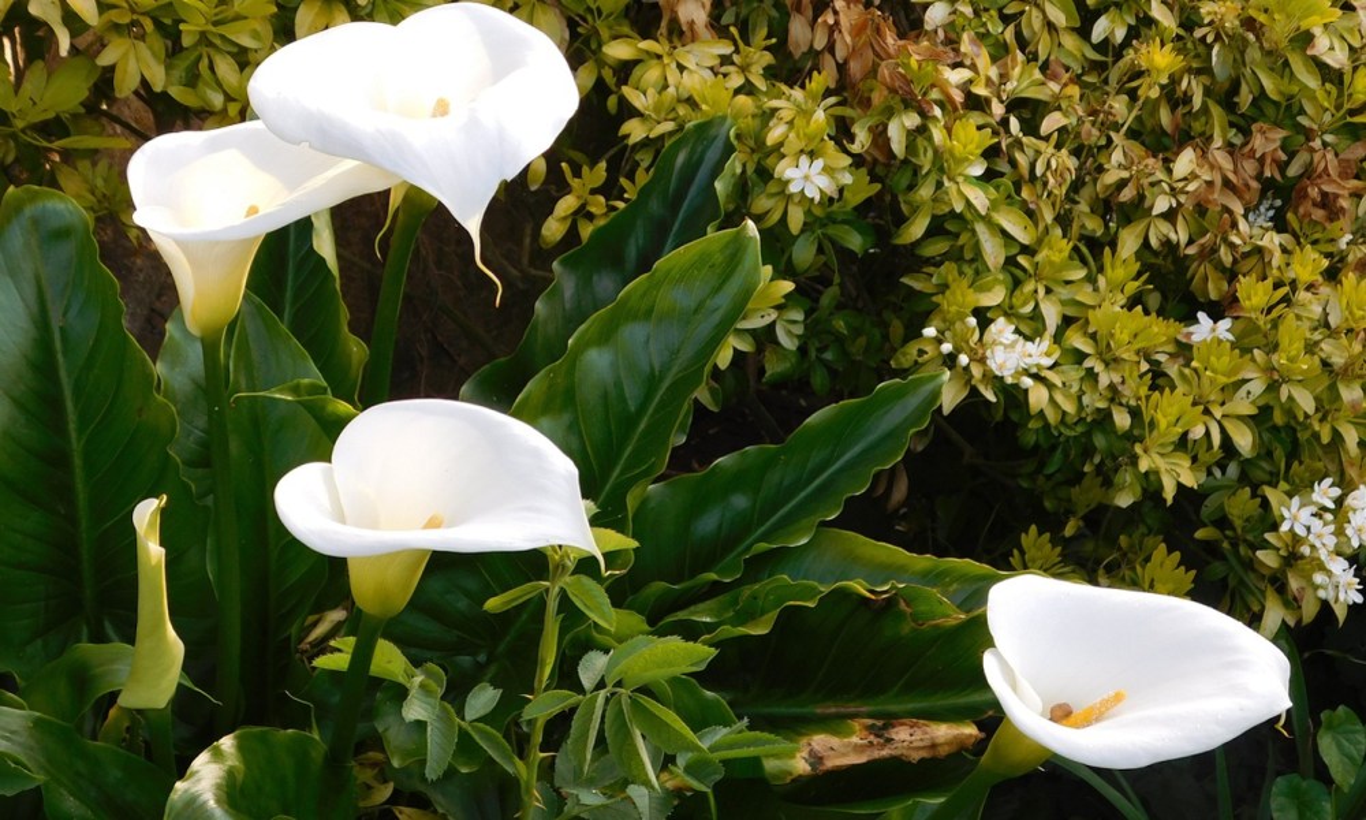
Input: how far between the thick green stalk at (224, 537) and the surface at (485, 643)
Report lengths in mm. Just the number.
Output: 162
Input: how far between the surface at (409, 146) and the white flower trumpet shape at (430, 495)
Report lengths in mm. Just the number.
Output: 143
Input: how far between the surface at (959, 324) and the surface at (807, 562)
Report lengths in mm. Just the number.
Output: 199
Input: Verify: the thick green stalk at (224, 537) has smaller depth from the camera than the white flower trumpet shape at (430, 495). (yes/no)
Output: no
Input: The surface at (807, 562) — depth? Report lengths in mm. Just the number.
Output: 1064
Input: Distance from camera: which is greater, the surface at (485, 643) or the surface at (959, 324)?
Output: surface at (959, 324)
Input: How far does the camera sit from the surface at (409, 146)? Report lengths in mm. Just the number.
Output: 724
